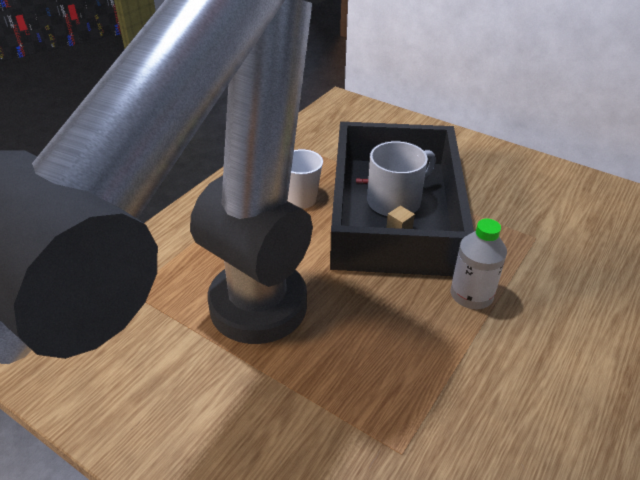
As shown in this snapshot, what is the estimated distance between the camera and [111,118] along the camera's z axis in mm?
407

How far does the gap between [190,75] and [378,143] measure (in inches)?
25.99

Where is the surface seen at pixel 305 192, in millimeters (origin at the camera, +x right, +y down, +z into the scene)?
(-23, -77, 968)

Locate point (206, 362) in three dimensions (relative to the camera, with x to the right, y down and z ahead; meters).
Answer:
(-0.144, 0.155, 0.760)

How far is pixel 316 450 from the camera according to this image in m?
0.671

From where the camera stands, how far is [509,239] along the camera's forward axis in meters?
0.940

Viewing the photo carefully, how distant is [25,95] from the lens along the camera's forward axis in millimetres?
2721

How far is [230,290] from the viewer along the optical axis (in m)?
0.774

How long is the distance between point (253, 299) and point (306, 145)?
46.2cm

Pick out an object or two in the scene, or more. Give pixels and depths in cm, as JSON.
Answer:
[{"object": "mug", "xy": [397, 184], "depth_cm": 92.5}, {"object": "cup", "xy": [306, 181], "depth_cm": 95.0}]

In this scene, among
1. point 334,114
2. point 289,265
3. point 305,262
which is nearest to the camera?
point 289,265

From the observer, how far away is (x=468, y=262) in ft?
2.574

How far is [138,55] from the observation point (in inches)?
17.15

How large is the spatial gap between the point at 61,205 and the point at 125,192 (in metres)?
0.053

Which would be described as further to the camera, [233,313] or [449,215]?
[449,215]

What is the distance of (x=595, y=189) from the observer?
3.424ft

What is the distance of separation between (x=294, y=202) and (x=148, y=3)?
2.042 metres

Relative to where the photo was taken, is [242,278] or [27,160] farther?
[242,278]
